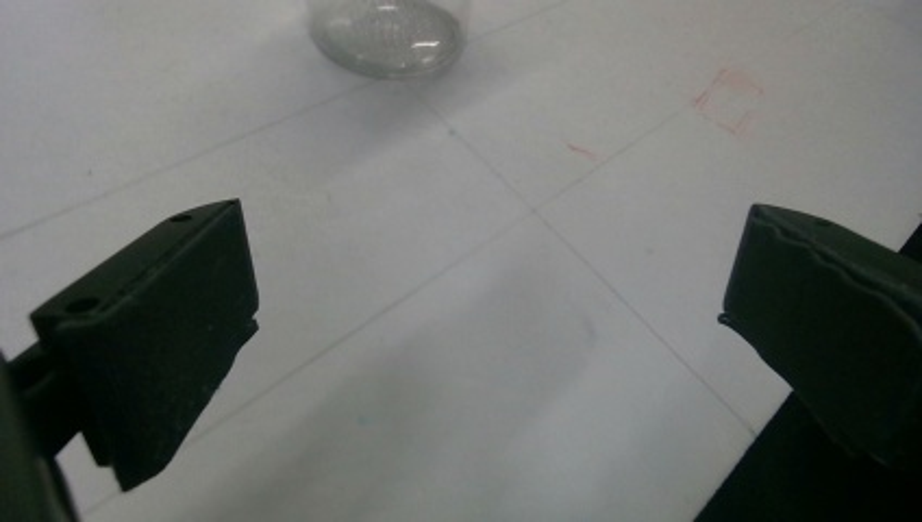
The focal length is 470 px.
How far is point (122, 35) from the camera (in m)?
0.199
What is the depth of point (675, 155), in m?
0.214
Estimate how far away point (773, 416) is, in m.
0.159
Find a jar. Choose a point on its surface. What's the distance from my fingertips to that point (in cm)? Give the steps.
Where the fingertips would meet: at (482, 240), depth ≈ 10.8 cm
Jar: at (385, 35), depth ≈ 22.5 cm
Forward = object depth - fingertip depth = 22.5 - 10.8 = 11.7 cm
Right of the fingertips ≈ -4.1 cm
Down from the fingertips ≈ -10.3 cm
Distance = sqrt(forward^2 + right^2 + down^2) = sqrt(11.7^2 + (-4.1)^2 + (-10.3)^2) = 16.1 cm
